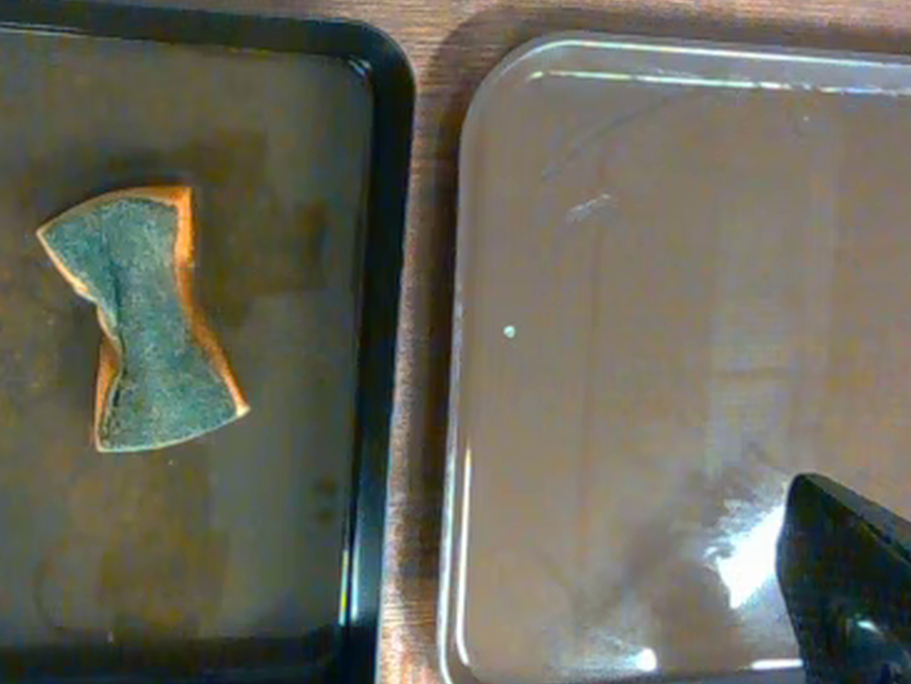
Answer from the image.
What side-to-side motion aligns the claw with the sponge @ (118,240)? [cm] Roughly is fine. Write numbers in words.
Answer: left by nine centimetres
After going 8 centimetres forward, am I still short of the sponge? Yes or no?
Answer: yes
